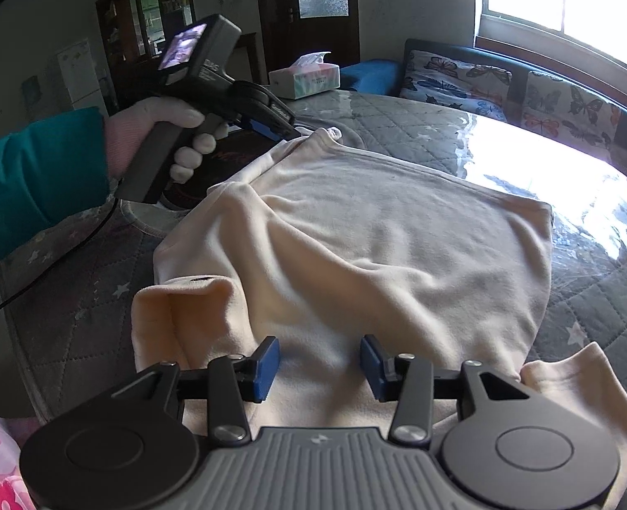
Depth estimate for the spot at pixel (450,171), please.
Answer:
Estimated at 319 mm.
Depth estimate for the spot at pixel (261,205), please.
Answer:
Estimated at 234 mm.
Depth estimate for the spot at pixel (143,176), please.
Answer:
Estimated at 205 mm.
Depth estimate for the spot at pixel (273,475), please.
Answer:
Estimated at 43 mm.
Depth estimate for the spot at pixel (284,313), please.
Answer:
Estimated at 170 mm.
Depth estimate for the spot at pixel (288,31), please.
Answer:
Estimated at 2168 mm.
